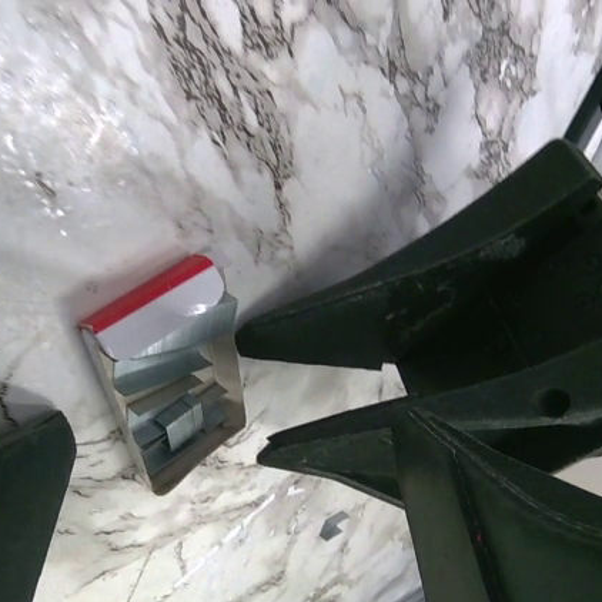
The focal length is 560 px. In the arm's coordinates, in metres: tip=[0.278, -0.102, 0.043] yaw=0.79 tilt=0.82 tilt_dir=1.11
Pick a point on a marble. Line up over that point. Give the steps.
Marble: pixel (10, 157)
Going straight down, the gripper lands at: (167, 375)
Offset right in the image ≈ -0.027 m
Offset up in the image ≈ 0.069 m
Image right, in the arm's axes = (cos(yaw), sin(yaw)) = (cos(0.79), sin(0.79)) = (0.704, 0.710)
Image up, in the arm's axes = (-sin(yaw), cos(yaw)) = (-0.710, 0.704)
Move = offset right × image right + offset up × image up = -0.027 × (0.704, 0.710) + 0.069 × (-0.710, 0.704) = (-0.068, 0.029) m
Goal = tip + move = (0.278, -0.102) + (-0.068, 0.029) = (0.210, -0.073) m
Length of the move = √((-0.068)² + 0.029²) = 0.074 m
Lined up before moving (within 0.02 m)? 0.074 ≥ 0.02, so no
